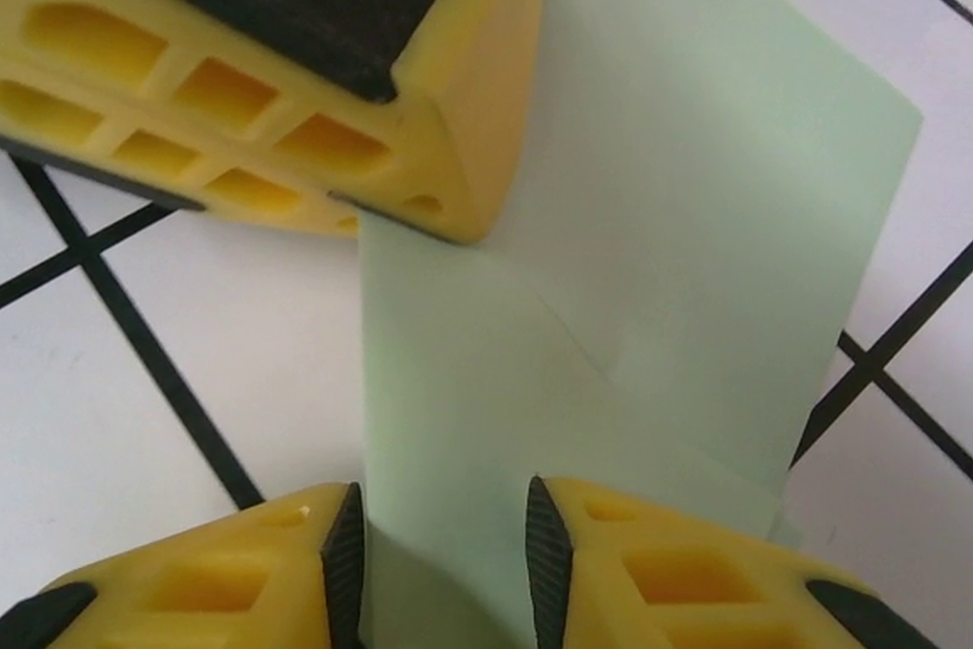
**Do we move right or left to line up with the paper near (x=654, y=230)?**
Right, as far as I can tell.

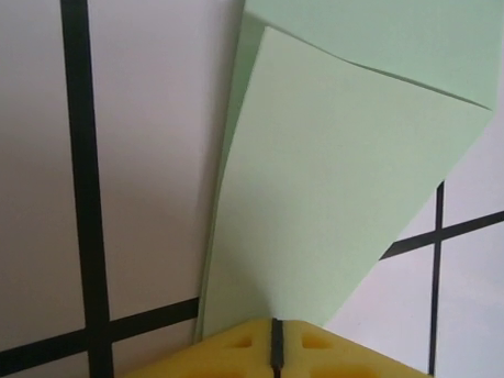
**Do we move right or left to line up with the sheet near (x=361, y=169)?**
Right, as far as I can tell.

